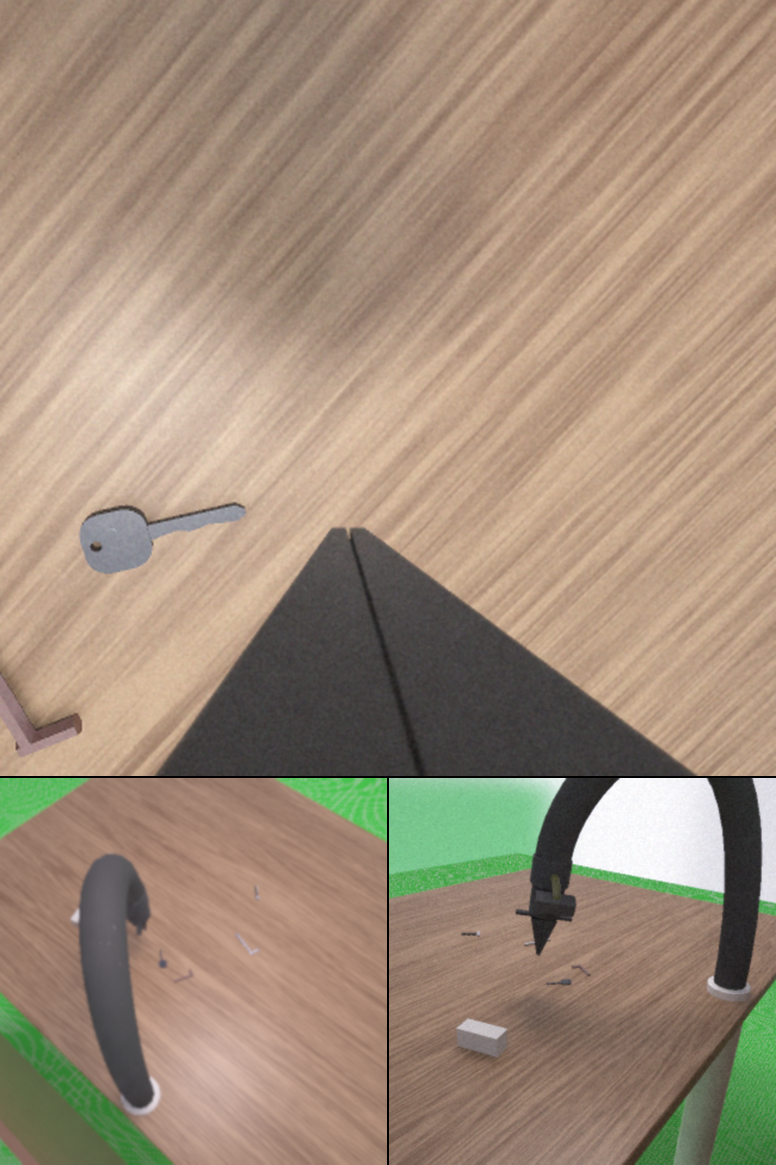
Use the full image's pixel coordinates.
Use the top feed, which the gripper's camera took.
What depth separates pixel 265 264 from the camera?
190 mm

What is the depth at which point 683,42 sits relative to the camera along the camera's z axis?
20.9 centimetres

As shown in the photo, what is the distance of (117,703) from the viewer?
0.221 meters

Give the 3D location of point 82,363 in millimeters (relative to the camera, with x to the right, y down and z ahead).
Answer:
(-98, -8, 182)

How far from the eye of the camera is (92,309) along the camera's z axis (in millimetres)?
179

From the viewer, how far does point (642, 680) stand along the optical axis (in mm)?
287

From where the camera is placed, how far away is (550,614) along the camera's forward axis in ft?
0.864

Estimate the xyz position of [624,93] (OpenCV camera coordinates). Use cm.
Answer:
(7.5, -9.6, 20.8)

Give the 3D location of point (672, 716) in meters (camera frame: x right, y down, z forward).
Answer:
(0.122, 0.144, 0.298)

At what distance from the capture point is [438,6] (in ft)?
0.602

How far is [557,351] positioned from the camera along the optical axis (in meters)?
0.229

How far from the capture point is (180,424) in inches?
7.77
